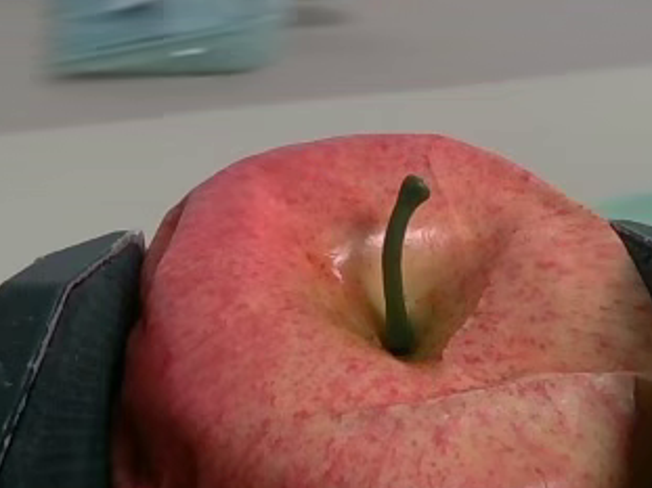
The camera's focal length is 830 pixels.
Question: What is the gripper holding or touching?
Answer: A red apple

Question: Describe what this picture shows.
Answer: A close-up of a red apple with a green stem between dark gripper fingers, with a pale surface and a blurry light blue-green object behind it.

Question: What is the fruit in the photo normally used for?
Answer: It is normally eaten, either raw or in cooking and baking.

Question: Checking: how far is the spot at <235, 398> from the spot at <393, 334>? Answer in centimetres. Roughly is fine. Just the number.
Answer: 3

